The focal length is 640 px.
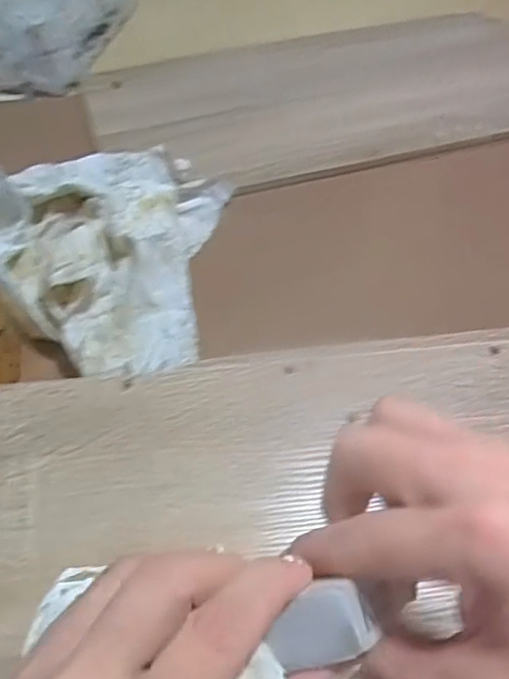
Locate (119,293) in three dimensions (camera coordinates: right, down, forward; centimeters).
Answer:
(-12.6, -4.2, 59.9)

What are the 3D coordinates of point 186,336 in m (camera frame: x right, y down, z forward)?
(-0.064, -0.003, 0.611)

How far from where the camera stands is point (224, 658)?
0.565 feet

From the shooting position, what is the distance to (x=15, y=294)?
0.580 metres

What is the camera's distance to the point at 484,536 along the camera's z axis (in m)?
0.172

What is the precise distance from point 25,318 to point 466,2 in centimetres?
73.5

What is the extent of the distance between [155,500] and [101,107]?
1.905ft

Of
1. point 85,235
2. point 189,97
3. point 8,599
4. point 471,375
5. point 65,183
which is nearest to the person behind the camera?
point 8,599

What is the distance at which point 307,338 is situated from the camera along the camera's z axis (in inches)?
32.75

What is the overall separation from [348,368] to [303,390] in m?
0.031

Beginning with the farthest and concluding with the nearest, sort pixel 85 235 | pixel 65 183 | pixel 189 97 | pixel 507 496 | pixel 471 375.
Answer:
pixel 189 97, pixel 65 183, pixel 85 235, pixel 471 375, pixel 507 496

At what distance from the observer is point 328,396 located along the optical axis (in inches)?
14.72

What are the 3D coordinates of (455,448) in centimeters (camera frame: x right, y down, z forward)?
(6.3, 3.5, 20.0)

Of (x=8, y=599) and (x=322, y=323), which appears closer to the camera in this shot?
(x=8, y=599)

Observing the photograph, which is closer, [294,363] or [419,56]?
[294,363]

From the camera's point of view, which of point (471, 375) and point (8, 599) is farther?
point (471, 375)

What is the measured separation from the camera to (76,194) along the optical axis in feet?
2.120

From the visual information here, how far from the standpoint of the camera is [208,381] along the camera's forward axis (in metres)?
0.378

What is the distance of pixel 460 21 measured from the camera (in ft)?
2.883

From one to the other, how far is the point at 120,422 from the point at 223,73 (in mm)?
622

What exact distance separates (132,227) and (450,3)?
1.963 feet

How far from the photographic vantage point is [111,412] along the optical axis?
1.200ft

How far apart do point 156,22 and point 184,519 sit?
0.747m
